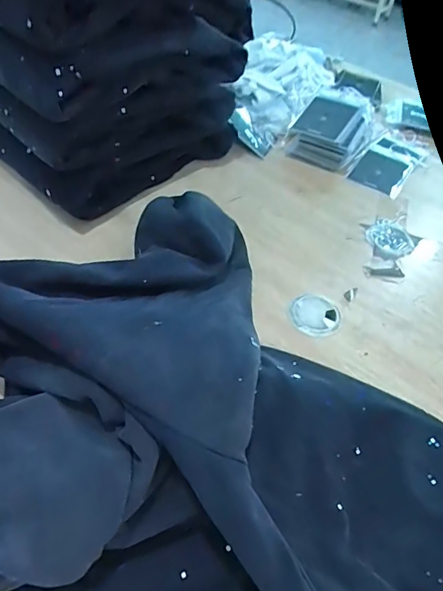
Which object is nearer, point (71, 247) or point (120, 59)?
point (120, 59)

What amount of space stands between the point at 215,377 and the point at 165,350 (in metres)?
0.049

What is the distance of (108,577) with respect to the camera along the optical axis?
0.359m

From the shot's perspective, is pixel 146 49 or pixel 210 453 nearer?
pixel 210 453

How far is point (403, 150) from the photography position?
79.9cm

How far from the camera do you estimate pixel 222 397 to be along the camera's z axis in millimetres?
376

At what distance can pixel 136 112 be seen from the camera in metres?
0.592

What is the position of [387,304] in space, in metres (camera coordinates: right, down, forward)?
(0.212, 0.011, 0.582)

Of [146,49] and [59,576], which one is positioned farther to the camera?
[146,49]

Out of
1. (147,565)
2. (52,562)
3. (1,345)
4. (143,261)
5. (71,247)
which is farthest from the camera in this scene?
(71,247)

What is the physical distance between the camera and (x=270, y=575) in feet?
1.054

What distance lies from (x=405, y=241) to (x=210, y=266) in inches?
12.12

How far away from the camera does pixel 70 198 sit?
606 millimetres

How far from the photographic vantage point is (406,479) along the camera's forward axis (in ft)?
1.197

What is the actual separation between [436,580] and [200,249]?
1.289 feet

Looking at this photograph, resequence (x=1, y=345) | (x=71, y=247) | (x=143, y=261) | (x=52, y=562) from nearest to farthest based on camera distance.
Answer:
(x=52, y=562) → (x=1, y=345) → (x=143, y=261) → (x=71, y=247)

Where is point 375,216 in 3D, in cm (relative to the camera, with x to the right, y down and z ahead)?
(23.2, -11.9, 68.9)

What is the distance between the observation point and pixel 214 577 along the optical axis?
37.0cm

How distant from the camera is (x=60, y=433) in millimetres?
354

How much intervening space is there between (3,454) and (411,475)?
1.031ft

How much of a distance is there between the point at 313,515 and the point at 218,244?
0.313 meters

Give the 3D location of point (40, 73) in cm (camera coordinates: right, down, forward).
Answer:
(-20.2, -24.8, 51.0)

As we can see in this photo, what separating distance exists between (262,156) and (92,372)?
538 mm
